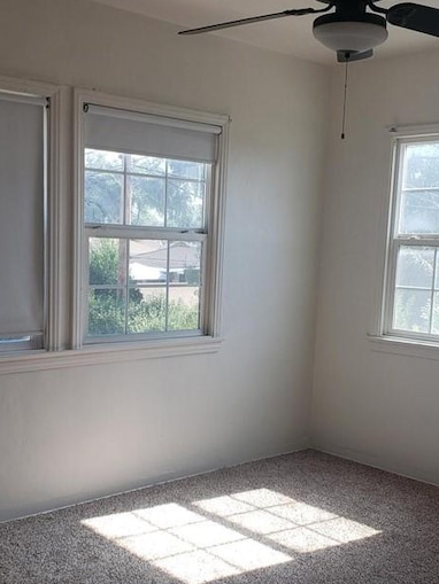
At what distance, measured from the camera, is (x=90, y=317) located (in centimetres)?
403

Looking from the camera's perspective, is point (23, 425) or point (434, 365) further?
point (434, 365)

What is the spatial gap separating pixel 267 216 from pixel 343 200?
2.00 ft

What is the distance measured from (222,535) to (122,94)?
7.88 ft

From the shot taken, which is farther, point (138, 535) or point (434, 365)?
point (434, 365)

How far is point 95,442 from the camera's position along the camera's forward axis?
4044mm

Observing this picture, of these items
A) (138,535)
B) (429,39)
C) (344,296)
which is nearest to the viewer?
(138,535)

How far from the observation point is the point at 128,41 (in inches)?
158

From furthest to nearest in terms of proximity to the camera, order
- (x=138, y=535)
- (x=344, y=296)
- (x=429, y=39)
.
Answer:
1. (x=344, y=296)
2. (x=429, y=39)
3. (x=138, y=535)

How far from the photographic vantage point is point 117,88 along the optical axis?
3.99 m

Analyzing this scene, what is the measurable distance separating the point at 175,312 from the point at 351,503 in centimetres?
154

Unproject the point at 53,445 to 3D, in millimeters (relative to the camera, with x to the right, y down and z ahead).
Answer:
(-899, 833, 3863)

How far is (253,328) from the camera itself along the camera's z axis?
4843 millimetres

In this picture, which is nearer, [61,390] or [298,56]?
[61,390]

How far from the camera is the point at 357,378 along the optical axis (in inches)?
198

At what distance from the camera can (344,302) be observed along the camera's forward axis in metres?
5.11

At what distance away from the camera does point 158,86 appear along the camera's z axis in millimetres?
4177

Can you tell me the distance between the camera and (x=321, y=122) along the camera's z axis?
202 inches

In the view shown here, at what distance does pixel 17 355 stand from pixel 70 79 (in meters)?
1.45

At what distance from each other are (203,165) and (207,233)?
1.35ft

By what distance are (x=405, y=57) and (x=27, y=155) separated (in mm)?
2512

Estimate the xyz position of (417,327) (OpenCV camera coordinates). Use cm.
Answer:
(129, 23, 473)

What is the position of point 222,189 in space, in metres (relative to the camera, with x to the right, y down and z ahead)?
(0.02, -0.63, 4.53)
